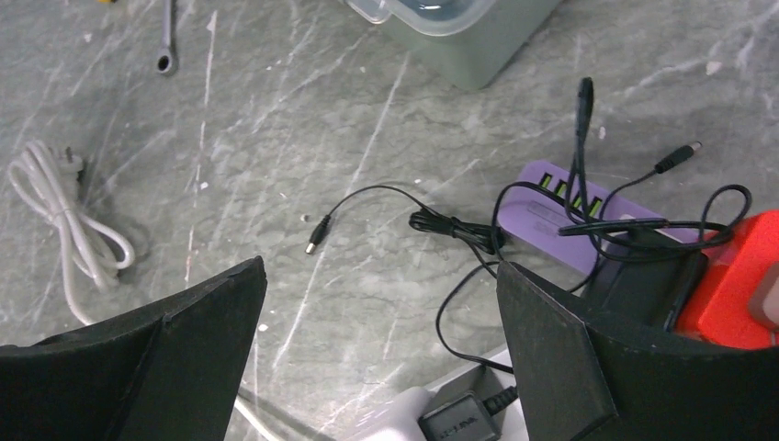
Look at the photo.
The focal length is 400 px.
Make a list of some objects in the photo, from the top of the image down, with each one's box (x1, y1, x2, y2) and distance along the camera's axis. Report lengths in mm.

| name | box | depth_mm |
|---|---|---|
| metal wrench | [155, 0, 177, 76] | 400 |
| gray plastic container | [345, 0, 561, 90] | 208 |
| white power cable | [8, 141, 282, 441] | 380 |
| purple battery charger | [498, 161, 697, 274] | 241 |
| black cable | [306, 185, 505, 255] | 283 |
| black cable | [663, 185, 748, 332] | 170 |
| red plastic object | [676, 210, 779, 349] | 154 |
| black power adapter | [581, 229, 708, 331] | 175 |
| black cable | [482, 386, 518, 416] | 189 |

